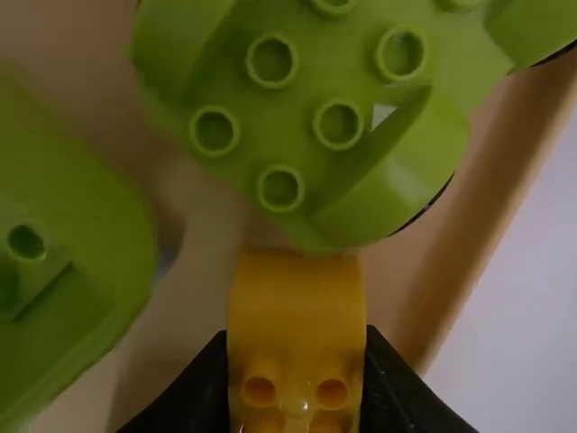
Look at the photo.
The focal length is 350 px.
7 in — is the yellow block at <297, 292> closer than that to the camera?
yes
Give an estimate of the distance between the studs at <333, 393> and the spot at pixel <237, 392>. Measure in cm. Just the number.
2.1
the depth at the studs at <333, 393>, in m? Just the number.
0.078
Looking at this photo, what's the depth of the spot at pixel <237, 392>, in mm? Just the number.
79
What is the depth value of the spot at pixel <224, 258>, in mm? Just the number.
97
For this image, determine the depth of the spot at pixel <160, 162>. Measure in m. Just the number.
0.090
